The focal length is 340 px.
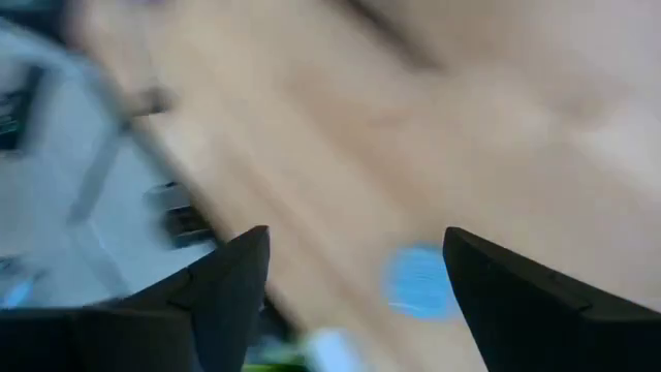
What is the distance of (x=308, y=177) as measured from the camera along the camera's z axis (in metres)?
0.36

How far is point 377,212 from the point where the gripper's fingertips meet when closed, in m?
0.22

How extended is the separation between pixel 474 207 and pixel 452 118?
7.9cm

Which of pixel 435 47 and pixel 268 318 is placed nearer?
pixel 435 47

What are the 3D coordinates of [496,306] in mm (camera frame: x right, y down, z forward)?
(40, 29, 79)

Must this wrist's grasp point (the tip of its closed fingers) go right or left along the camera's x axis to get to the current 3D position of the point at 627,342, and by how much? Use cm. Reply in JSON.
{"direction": "right", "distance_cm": 3.3}

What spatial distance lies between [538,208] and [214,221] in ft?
1.18

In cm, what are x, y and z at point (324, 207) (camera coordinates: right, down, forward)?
(-0.5, 2.4, 35.6)

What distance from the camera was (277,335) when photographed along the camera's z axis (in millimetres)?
403

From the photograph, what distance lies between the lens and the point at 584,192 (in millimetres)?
252

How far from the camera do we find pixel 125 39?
484 millimetres

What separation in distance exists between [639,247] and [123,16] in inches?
25.37

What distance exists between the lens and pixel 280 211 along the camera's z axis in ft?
1.26

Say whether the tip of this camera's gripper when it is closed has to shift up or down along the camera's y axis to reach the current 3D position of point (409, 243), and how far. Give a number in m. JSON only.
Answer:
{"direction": "down", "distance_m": 0.037}

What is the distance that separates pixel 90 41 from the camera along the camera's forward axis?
0.53m

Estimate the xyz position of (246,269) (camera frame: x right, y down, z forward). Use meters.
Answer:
(-0.021, 0.021, 0.084)

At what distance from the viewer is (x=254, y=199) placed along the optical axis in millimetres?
400

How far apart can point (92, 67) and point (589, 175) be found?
2.173ft

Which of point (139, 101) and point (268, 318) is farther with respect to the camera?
point (139, 101)

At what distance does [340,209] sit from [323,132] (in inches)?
3.19

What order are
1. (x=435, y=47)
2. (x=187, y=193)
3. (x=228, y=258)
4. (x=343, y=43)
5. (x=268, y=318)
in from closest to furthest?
(x=228, y=258)
(x=435, y=47)
(x=343, y=43)
(x=268, y=318)
(x=187, y=193)

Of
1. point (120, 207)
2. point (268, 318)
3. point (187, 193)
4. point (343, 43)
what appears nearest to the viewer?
point (343, 43)

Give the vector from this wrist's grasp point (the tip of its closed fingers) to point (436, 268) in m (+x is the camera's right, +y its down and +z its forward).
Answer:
(0.076, 0.049, 0.161)

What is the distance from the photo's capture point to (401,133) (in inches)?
12.28

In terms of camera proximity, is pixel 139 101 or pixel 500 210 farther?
pixel 139 101

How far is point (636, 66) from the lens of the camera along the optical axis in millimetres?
232

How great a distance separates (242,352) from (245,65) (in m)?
0.36
